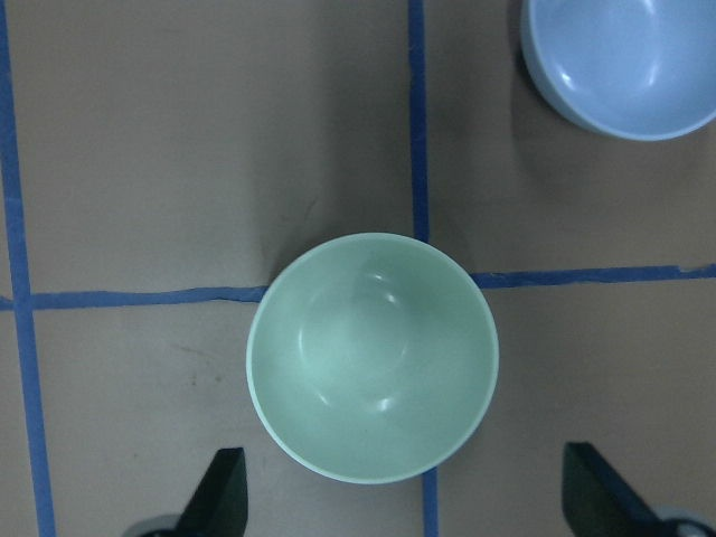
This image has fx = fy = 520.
farther one between pixel (661,482) and pixel (123,204) ... pixel (661,482)
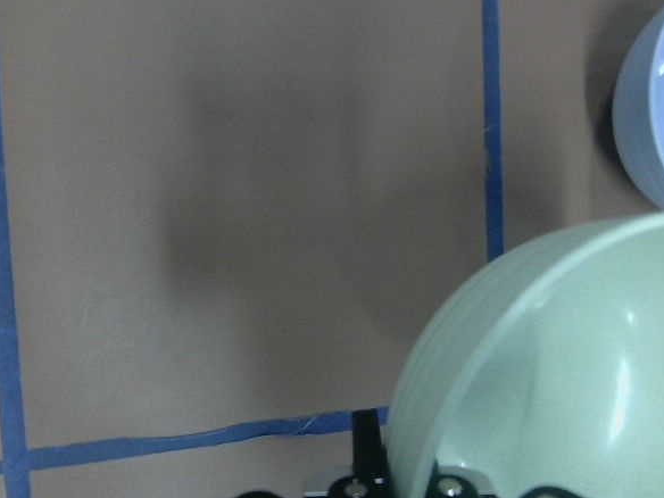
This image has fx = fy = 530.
farther one between pixel (533,375) and pixel (301,292) ... pixel (301,292)
